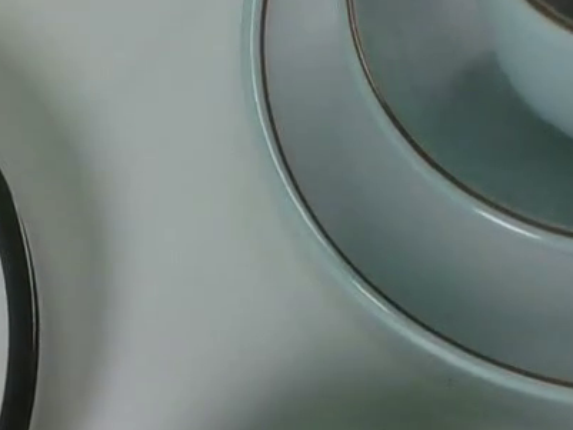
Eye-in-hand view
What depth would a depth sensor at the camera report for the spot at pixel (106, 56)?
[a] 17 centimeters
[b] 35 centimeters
b
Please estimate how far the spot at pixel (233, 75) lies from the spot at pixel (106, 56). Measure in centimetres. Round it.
4 centimeters
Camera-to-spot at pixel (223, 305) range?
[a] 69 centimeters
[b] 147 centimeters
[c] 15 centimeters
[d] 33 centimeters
d
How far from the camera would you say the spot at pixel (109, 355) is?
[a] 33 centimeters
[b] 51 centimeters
a
